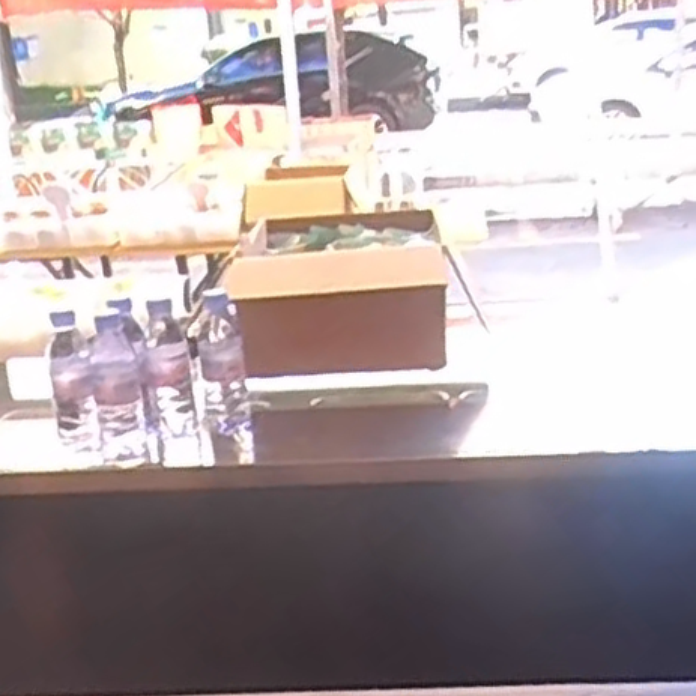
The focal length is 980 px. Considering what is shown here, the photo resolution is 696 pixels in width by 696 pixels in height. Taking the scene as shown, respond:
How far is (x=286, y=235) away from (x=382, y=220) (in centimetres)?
17.7

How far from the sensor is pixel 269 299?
145.5 centimetres

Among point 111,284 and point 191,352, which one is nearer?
point 191,352

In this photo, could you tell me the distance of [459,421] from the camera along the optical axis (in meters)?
1.378

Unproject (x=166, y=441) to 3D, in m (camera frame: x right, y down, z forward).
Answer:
(-0.236, 0.121, 1.277)

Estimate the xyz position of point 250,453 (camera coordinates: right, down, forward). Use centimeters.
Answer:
(-12.9, 13.8, 129.2)

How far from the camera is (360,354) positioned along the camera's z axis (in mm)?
1490

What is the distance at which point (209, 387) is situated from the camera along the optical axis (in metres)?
1.287

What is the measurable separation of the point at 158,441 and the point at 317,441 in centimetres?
21.0

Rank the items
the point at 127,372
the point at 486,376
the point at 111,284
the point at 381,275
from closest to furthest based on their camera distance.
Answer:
the point at 127,372 → the point at 381,275 → the point at 111,284 → the point at 486,376

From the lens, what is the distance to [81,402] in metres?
1.227

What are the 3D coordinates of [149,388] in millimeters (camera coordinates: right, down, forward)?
(-255, 52, 1265)

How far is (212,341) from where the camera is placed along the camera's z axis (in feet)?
4.169

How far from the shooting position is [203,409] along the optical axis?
4.232 feet

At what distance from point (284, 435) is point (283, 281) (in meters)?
0.255

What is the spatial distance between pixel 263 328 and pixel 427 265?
0.967ft

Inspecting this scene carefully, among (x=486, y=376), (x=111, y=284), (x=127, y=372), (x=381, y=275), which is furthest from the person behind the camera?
(x=486, y=376)

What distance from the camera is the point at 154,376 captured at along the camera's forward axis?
4.163 feet

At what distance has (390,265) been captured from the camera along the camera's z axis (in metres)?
1.415

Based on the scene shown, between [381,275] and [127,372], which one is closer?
[127,372]

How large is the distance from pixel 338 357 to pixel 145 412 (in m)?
0.356

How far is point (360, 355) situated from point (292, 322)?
0.373ft
